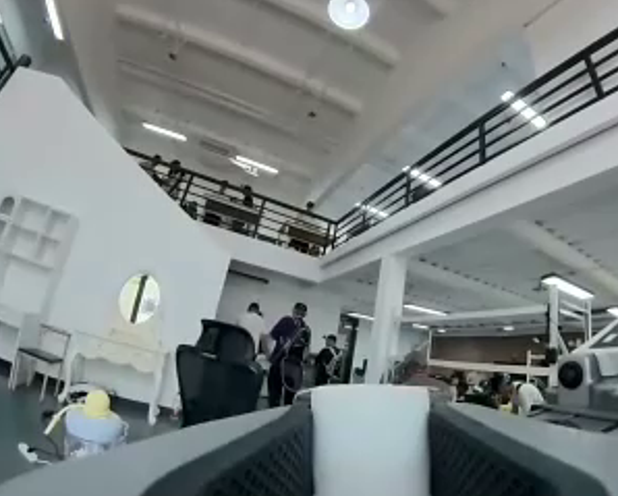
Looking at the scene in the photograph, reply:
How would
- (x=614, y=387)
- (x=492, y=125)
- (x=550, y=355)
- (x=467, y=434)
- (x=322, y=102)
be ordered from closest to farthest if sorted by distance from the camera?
(x=467, y=434) → (x=614, y=387) → (x=550, y=355) → (x=492, y=125) → (x=322, y=102)

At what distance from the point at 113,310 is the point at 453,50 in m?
5.35

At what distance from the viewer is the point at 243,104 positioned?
6.36 m

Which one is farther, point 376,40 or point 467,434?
point 376,40

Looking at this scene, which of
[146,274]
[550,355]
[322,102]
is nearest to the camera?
[550,355]

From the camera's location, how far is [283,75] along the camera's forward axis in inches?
214.08

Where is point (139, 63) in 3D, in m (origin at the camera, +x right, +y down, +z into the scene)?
(-3.622, -3.773, 5.805)

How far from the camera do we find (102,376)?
125.93 inches

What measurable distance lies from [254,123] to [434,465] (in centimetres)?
742.6

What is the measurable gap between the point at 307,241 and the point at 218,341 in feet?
15.77

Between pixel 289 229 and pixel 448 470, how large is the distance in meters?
6.22

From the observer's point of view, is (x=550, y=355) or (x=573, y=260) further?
(x=573, y=260)

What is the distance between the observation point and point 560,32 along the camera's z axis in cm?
215.0

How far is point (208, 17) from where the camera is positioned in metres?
4.74

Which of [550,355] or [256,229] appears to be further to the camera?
[256,229]

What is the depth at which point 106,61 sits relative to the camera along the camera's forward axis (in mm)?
5269

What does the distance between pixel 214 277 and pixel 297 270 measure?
206.1 centimetres

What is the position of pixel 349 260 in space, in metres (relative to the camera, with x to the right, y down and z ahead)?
(0.648, 0.201, 5.039)

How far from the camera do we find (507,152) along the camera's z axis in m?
2.21

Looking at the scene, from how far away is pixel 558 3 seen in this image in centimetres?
220.2

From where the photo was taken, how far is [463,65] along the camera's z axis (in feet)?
10.92

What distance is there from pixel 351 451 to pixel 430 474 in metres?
0.03

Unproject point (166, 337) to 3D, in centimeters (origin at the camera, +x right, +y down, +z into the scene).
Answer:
(-174.0, 105.9, 367.1)
